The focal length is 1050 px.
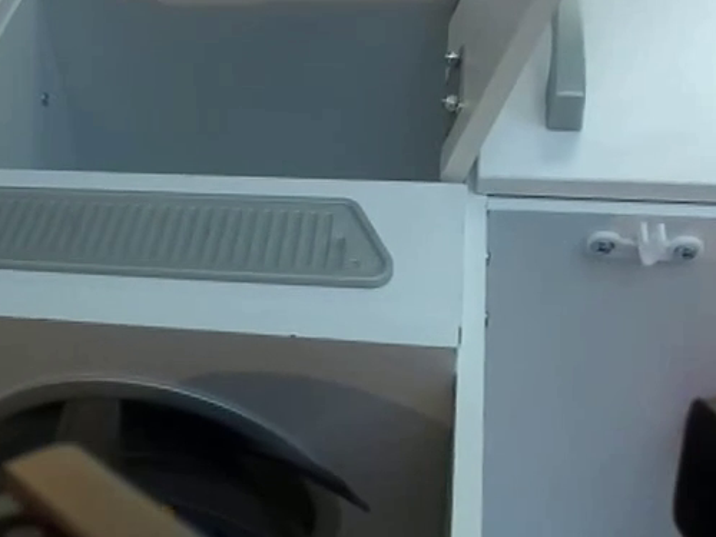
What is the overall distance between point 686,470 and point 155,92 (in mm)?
495

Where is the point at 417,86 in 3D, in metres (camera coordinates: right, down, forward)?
(0.031, -0.101, 0.599)

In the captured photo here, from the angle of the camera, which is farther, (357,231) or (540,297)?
(540,297)

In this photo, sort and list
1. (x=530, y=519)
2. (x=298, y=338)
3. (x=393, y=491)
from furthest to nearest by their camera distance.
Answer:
(x=530, y=519) > (x=393, y=491) > (x=298, y=338)

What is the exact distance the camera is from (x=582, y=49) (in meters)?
0.452

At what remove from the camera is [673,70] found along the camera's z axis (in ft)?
1.535

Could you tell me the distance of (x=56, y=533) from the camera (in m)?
0.105

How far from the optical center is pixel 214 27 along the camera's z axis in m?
0.585

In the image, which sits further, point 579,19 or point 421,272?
point 579,19

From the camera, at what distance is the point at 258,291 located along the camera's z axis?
37.9 centimetres

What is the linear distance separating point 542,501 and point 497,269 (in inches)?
6.74

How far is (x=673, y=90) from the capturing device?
0.458 meters

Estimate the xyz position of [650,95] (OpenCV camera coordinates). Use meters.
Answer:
(0.118, -0.071, 0.457)

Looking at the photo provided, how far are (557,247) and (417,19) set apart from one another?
7.52 inches

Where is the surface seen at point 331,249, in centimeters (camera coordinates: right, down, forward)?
(-1.1, -0.7, 39.4)

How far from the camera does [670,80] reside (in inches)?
18.24

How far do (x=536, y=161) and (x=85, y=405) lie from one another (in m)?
0.200

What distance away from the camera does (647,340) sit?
471mm

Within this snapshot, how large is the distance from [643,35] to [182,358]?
0.256 metres

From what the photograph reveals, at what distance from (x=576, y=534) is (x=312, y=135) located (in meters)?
0.267

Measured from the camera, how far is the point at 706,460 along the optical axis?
16.4cm

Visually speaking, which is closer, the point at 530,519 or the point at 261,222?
the point at 261,222

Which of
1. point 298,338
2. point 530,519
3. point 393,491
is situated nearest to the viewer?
point 298,338
